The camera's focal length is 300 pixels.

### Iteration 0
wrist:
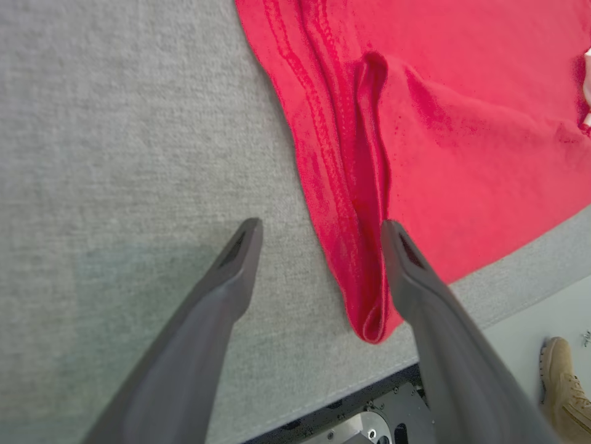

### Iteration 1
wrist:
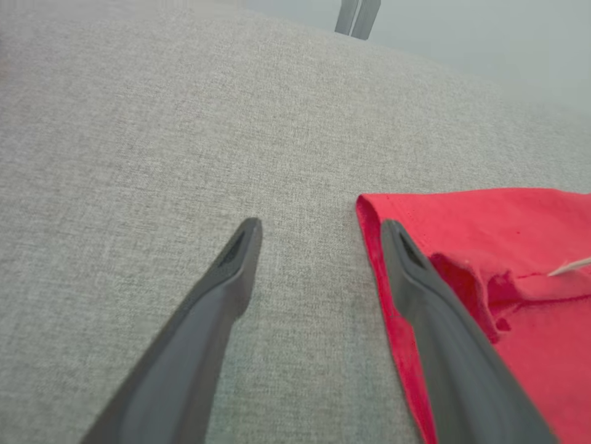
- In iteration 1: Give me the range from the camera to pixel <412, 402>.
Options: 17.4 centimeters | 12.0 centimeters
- 12.0 centimeters
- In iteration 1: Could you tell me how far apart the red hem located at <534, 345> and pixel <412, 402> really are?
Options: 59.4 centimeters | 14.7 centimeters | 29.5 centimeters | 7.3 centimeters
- 7.3 centimeters
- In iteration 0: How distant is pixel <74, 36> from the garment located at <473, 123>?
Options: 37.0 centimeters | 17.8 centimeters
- 17.8 centimeters
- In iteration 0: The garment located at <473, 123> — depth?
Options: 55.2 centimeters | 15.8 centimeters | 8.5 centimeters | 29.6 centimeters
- 15.8 centimeters
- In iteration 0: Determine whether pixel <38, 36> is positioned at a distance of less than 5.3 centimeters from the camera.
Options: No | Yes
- No
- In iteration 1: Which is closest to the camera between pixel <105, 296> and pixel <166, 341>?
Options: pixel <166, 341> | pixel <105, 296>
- pixel <166, 341>
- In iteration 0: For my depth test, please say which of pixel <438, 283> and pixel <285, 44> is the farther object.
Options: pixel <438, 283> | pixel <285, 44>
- pixel <285, 44>
